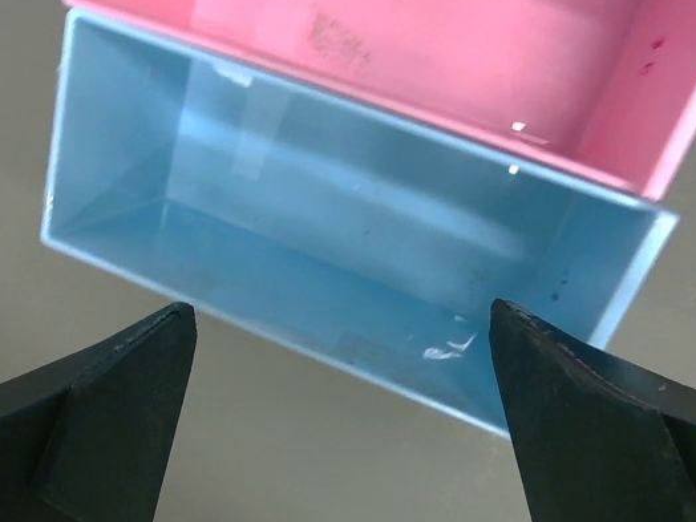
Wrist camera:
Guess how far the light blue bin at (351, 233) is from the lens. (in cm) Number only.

21.5

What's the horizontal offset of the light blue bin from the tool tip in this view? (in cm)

right by 0.5

